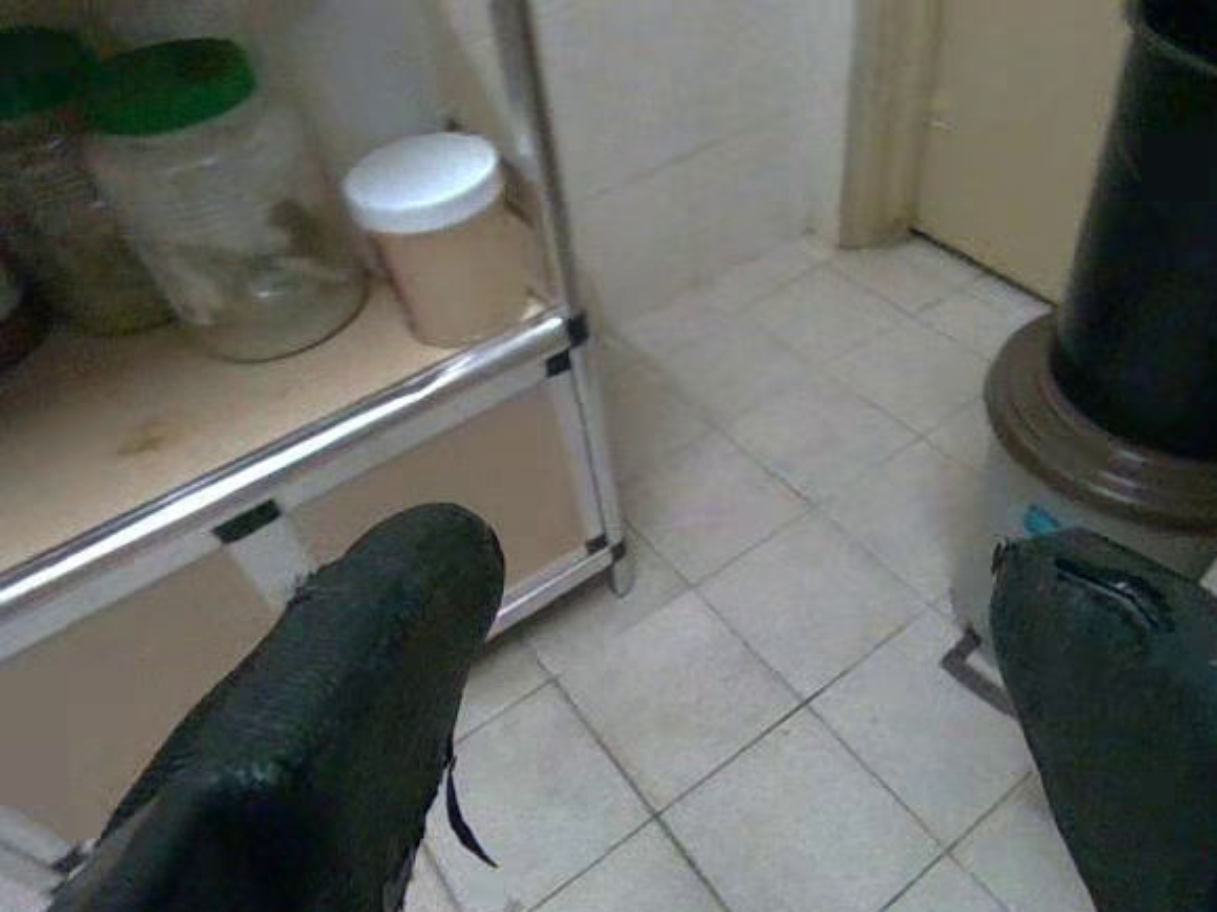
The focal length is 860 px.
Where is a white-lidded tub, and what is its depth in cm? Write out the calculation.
Pixel: (435, 242)
Edge pixels: (406, 138), (488, 336)
Size in pixels = √((488 - 406)² + (336 - 138)²) = 214 px
Physical size ≈ 15.6 cm
Distance = focal length · physical size / size in pixels = 860 · 15.6 / 214 = 62.7 cm
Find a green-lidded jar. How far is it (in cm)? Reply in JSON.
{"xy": [212, 198], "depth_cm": 59.2}
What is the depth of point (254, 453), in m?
0.611
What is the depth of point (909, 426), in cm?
109.6
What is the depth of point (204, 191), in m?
0.586
